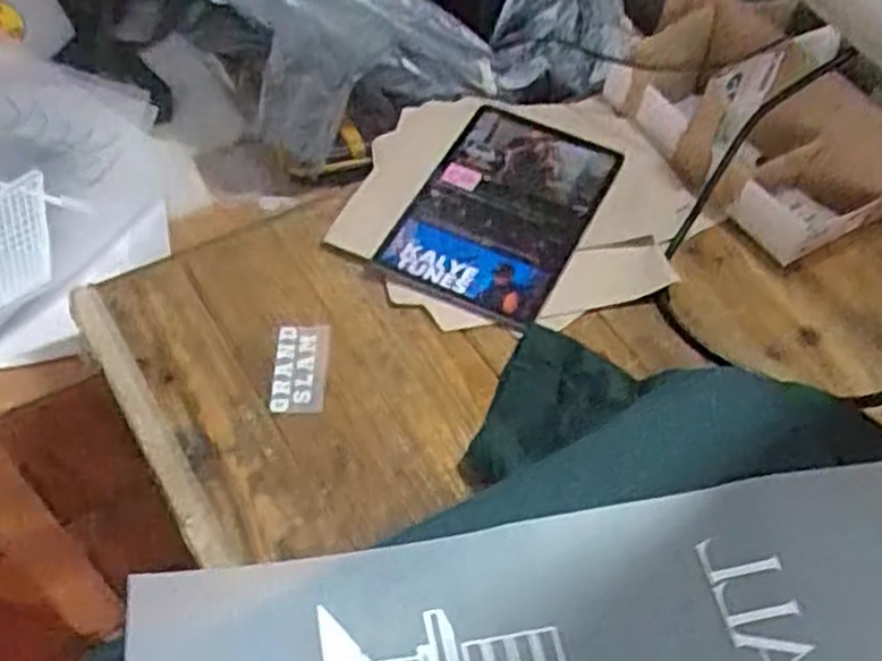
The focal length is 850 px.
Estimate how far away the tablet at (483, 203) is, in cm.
82.4
